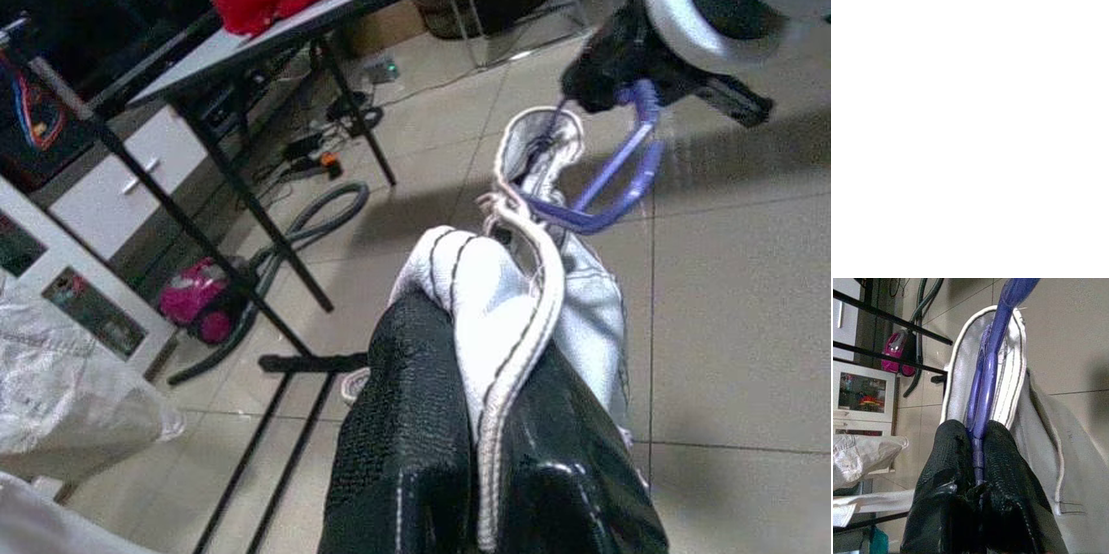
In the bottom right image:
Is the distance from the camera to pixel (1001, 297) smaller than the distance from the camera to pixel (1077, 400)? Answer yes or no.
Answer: Yes.
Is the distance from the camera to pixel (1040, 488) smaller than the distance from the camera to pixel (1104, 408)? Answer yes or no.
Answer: Yes.
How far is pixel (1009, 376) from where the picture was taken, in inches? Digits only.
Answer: 4.8
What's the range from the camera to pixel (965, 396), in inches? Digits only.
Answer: 5.0
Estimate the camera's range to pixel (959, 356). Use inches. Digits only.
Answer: 5.1
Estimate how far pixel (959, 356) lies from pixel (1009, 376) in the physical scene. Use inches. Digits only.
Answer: 1.2
